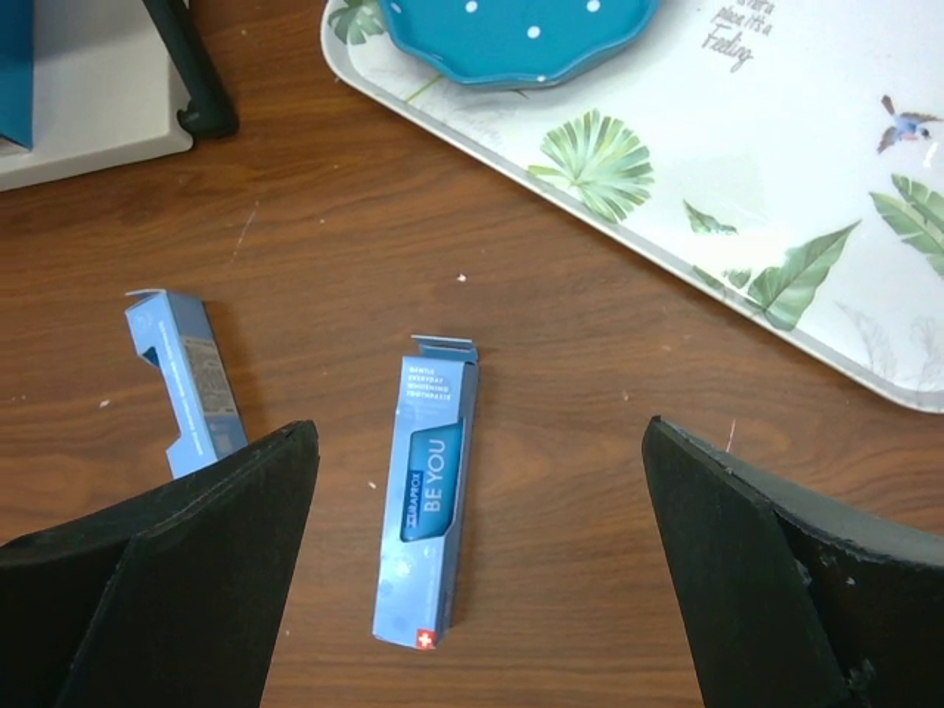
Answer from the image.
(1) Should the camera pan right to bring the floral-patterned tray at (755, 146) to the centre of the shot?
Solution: yes
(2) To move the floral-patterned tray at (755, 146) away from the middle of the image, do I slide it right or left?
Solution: right
